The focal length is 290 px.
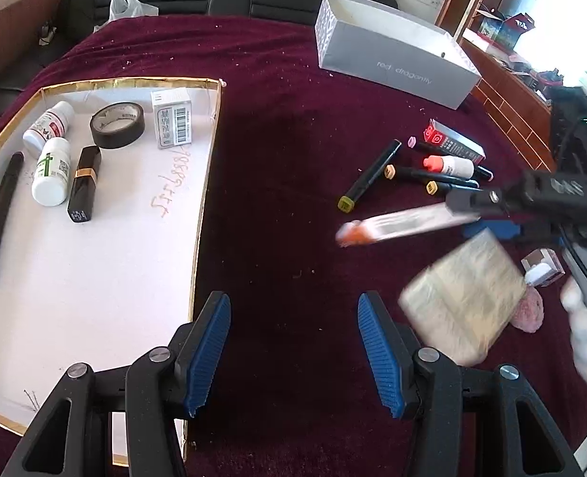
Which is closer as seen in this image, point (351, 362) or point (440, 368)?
point (440, 368)

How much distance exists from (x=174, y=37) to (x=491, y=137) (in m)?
0.627

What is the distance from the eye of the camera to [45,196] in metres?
0.167

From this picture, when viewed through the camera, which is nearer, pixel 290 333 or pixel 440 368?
pixel 440 368

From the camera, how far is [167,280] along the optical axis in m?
0.178

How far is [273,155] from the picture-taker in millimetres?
270

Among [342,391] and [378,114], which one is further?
[378,114]

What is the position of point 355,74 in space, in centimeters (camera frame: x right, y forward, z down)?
(10.5, 42.2, -27.2)

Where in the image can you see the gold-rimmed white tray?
(205, 170)

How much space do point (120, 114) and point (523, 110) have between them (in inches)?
48.54

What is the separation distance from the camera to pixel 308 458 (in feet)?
0.447

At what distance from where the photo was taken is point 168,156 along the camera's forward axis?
0.782ft

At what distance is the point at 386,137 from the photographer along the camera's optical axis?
34.0cm

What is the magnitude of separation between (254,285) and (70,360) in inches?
5.39

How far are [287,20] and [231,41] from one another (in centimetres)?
99.5

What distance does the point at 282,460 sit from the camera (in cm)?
13.3

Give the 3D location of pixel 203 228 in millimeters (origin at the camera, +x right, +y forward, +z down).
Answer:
(-66, 209, -7)

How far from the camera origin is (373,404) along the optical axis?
0.534ft
